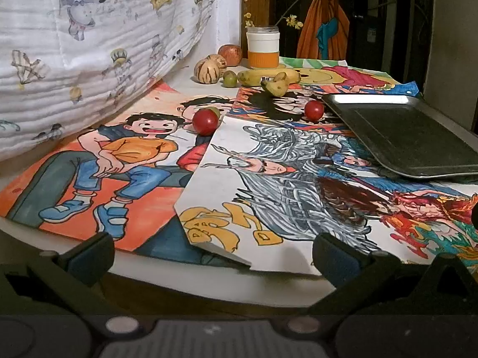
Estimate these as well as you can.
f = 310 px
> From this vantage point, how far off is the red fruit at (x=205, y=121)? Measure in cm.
35.3cm
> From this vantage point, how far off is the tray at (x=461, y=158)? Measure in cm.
30.3cm
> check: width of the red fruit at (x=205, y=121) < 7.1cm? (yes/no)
yes
